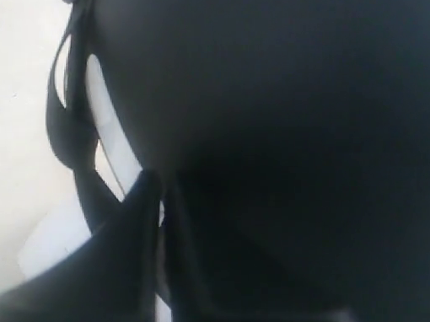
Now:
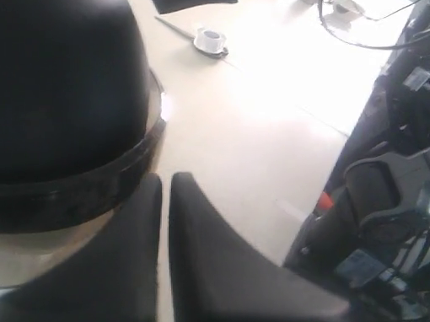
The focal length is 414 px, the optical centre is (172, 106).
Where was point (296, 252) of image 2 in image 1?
out of view
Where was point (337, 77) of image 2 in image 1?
out of view
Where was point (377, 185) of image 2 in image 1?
out of view
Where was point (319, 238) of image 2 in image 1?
out of view
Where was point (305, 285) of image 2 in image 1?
on the gripper
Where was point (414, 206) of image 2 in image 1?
out of view
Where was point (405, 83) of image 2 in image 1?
out of view
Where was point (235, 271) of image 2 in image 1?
on the gripper
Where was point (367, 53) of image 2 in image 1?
out of view
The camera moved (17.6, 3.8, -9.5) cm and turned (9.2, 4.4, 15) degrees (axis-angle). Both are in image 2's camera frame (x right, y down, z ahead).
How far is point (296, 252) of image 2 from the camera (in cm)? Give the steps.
Same point in image 1: out of view, so can't triangulate
Estimated depth ≈ 58.8 cm
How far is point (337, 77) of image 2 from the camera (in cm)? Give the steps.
Same point in image 1: out of view, so can't triangulate
Estimated depth ≈ 101.2 cm
